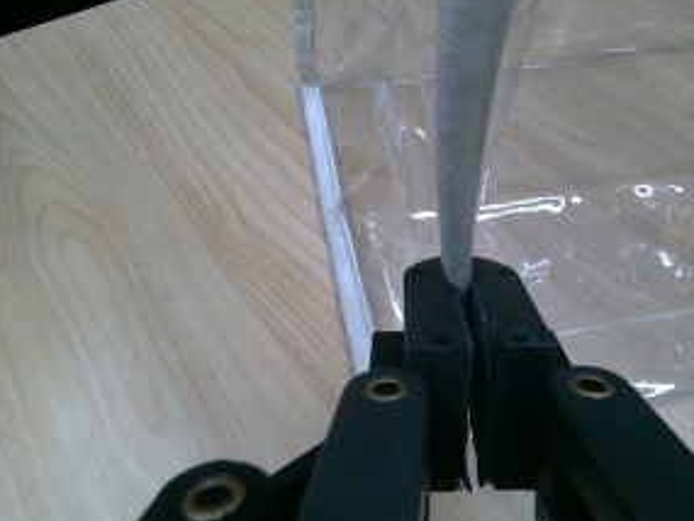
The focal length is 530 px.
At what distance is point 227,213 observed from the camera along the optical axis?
24.1 cm

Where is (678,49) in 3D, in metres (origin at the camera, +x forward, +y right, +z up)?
(0.290, 0.195, 0.125)

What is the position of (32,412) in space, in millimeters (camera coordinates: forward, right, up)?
(194, -107, -52)

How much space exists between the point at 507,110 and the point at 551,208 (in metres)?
0.07

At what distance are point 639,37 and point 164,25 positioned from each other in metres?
0.28

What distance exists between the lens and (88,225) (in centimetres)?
24.3

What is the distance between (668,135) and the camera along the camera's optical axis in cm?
25.1

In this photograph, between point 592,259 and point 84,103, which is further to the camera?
point 84,103

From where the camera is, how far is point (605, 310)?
198 mm

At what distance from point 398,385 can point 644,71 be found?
291 mm

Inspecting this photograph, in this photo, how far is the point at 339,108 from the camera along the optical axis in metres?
0.28

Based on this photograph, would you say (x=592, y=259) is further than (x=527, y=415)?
Yes

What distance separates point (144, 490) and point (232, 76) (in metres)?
0.21

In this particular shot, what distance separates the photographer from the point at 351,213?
0.23 metres

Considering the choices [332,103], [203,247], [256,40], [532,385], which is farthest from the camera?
[256,40]

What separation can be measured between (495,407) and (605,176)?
7.90 inches

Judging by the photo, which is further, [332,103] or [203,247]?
[332,103]

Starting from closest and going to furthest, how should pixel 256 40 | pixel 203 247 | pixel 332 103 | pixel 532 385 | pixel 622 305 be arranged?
pixel 532 385
pixel 622 305
pixel 203 247
pixel 332 103
pixel 256 40

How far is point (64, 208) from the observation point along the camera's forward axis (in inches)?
9.82

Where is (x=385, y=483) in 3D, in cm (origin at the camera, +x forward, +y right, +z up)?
(5.4, 0.4, -2.3)

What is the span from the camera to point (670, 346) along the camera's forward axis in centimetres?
18.7

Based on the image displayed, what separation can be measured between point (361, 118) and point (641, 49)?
17.4 centimetres

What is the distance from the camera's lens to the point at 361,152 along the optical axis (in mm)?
256
